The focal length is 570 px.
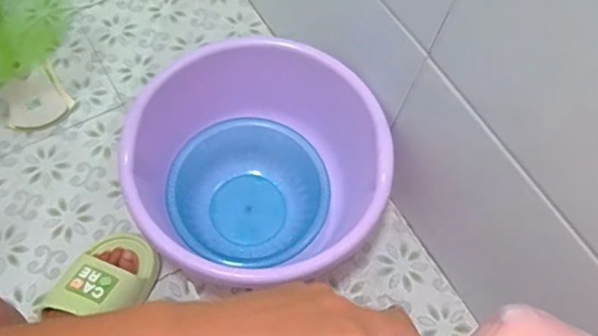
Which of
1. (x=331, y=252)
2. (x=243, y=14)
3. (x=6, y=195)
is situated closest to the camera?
(x=331, y=252)

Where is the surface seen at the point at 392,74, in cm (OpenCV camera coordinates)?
(16.1, -16.4, 100.7)

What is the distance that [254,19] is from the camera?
1.035 m

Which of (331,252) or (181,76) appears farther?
(181,76)

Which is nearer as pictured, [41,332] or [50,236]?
[41,332]

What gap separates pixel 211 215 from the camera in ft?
2.796

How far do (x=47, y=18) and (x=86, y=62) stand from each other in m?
0.130

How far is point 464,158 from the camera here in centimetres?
84.1

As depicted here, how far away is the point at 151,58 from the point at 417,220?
52.8 cm

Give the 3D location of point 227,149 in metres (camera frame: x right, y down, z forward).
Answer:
(-0.115, -0.030, 0.885)

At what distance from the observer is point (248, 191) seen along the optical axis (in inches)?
34.37

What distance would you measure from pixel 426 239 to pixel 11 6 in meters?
0.832

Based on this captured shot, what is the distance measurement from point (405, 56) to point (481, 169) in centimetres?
25.6

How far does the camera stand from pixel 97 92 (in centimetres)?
94.0

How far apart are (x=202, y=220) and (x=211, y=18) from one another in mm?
401

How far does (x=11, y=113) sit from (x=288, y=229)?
0.496 metres

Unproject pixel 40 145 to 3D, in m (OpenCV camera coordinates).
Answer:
(-0.424, -0.037, 0.893)

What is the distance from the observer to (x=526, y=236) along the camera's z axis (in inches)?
31.52

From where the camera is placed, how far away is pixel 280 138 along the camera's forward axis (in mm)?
885

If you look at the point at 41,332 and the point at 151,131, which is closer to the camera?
the point at 41,332

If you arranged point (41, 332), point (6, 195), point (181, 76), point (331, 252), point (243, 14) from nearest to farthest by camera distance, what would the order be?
point (41, 332) < point (331, 252) < point (181, 76) < point (6, 195) < point (243, 14)

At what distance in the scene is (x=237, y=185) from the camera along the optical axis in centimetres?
87.7

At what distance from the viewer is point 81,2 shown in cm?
101.6
